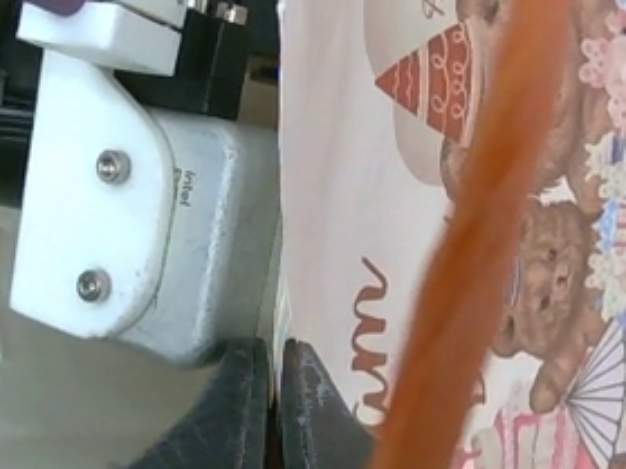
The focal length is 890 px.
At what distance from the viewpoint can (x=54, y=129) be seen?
151mm

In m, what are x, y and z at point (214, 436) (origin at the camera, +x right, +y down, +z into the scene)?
(-0.011, 0.022, 0.098)

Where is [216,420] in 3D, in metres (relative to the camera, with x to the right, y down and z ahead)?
(-0.011, 0.022, 0.103)

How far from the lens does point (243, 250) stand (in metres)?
0.15

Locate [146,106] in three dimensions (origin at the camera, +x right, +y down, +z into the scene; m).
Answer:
(-0.028, -0.022, 0.150)

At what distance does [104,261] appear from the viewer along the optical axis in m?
0.15

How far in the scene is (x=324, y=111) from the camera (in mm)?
148

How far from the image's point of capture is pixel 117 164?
0.472 feet

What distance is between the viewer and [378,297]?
157 millimetres

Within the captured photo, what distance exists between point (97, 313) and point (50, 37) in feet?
0.15

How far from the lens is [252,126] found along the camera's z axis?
0.15 metres

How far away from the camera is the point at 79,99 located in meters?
0.15

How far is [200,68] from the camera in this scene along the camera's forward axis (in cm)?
14.4

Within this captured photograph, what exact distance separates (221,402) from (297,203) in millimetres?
43
